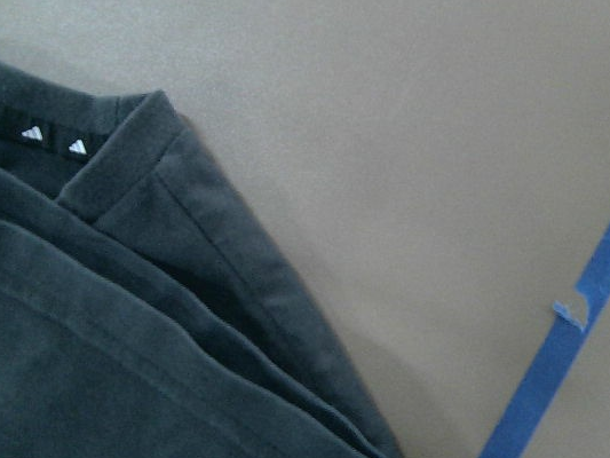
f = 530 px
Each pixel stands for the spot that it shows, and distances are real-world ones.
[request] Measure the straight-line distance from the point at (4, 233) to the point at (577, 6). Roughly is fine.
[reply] 20 centimetres
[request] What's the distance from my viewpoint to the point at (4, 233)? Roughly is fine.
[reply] 17 centimetres
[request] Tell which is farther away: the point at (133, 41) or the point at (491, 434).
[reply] the point at (133, 41)
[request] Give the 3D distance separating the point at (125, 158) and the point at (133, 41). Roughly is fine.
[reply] 5 centimetres
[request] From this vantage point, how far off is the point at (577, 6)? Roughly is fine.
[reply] 17 centimetres
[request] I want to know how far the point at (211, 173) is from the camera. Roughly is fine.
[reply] 17 centimetres
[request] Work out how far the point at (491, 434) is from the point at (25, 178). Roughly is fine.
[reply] 17 centimetres
